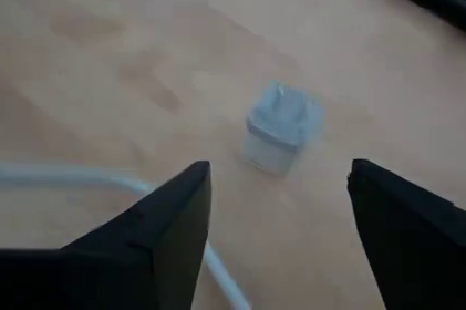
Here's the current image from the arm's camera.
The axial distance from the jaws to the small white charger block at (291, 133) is 8 cm.
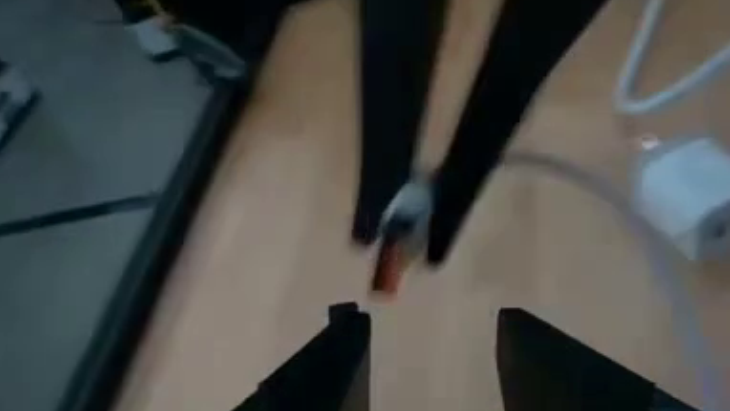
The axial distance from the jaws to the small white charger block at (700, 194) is 12 cm.
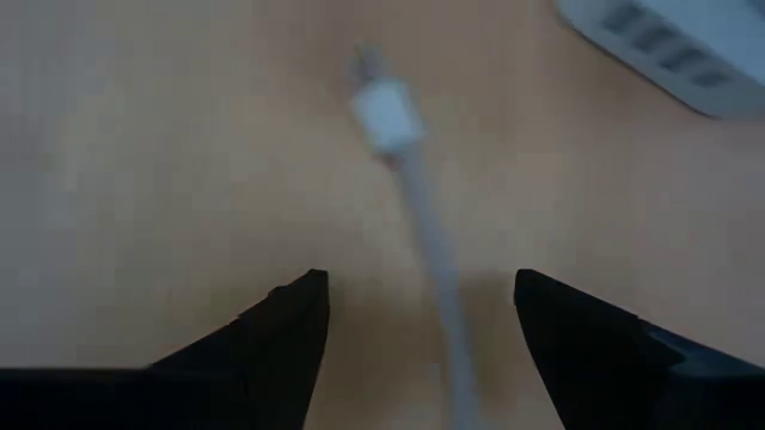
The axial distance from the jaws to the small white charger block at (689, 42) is 3 cm.
